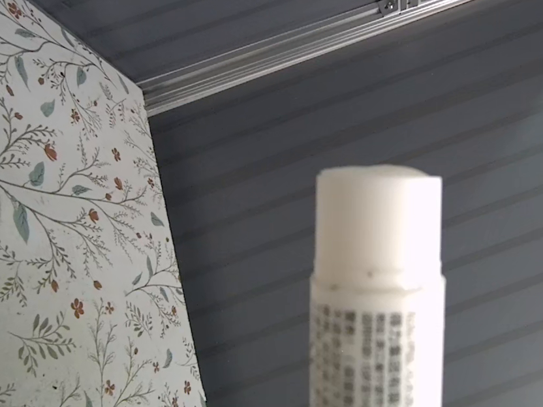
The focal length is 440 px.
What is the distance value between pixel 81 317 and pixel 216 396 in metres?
0.28

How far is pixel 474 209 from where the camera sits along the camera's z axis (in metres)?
0.61

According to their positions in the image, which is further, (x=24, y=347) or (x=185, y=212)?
(x=185, y=212)

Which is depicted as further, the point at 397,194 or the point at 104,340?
the point at 104,340

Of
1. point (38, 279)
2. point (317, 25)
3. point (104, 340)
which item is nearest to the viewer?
point (38, 279)

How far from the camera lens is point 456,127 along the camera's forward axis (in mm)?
638

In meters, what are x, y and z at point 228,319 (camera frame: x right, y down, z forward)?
(-0.057, 0.162, 0.693)

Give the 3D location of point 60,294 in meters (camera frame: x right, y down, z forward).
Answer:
(-0.185, 0.077, 0.460)

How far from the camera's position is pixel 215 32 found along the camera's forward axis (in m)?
0.70

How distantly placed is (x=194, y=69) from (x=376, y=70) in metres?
0.30

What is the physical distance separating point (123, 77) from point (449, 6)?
51.7 cm

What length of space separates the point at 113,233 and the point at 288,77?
0.36 meters

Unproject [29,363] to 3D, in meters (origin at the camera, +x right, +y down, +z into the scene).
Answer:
(-0.184, 0.118, 0.405)

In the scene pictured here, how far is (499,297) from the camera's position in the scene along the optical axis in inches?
22.58

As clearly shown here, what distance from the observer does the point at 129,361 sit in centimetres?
51.8

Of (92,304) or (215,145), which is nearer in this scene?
(92,304)

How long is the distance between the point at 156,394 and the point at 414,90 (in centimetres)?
52.7

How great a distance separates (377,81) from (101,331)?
1.628 feet

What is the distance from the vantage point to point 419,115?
0.66 m

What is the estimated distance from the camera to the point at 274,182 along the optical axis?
2.345ft

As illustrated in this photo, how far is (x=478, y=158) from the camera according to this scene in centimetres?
61.9

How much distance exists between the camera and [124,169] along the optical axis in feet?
2.06

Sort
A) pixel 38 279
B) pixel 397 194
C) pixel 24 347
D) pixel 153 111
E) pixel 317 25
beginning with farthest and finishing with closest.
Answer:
1. pixel 153 111
2. pixel 317 25
3. pixel 38 279
4. pixel 24 347
5. pixel 397 194
